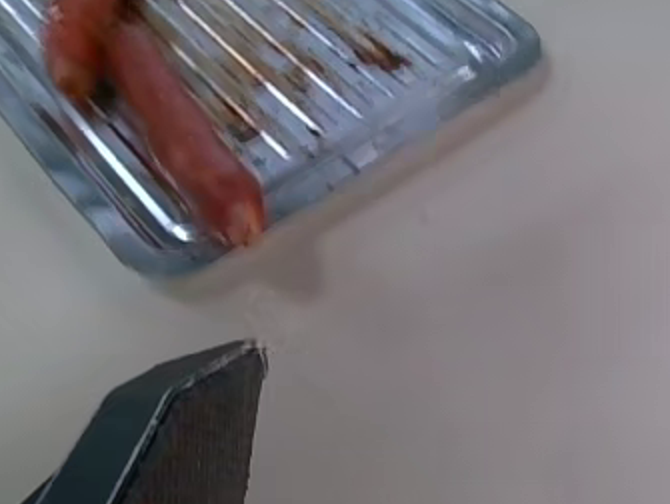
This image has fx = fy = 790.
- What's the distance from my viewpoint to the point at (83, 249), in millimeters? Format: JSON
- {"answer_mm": 212}
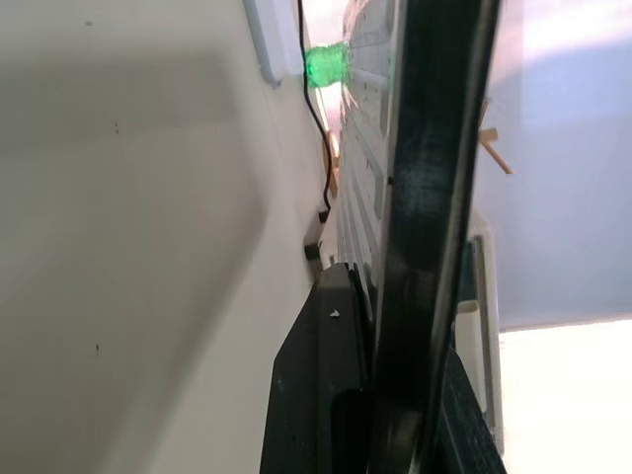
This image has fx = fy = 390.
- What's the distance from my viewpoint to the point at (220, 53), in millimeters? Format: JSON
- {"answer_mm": 267}
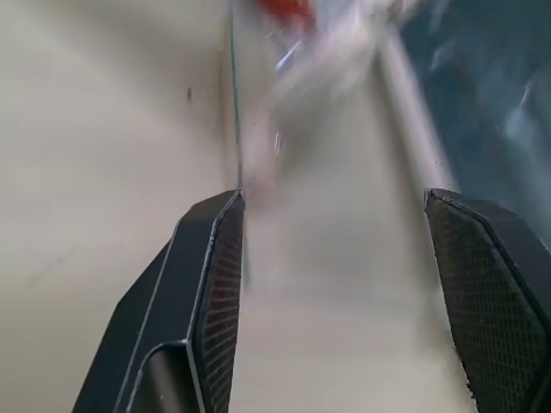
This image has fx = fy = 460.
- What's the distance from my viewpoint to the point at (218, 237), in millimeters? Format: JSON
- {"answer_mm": 76}
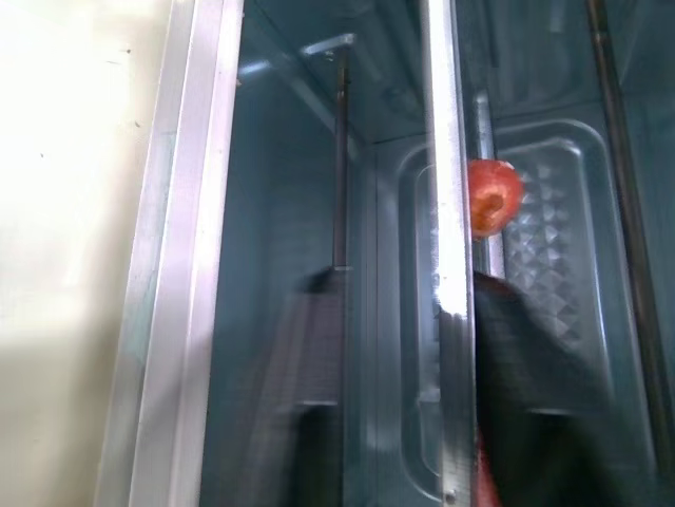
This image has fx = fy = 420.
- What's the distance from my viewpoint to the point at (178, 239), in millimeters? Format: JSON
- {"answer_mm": 101}
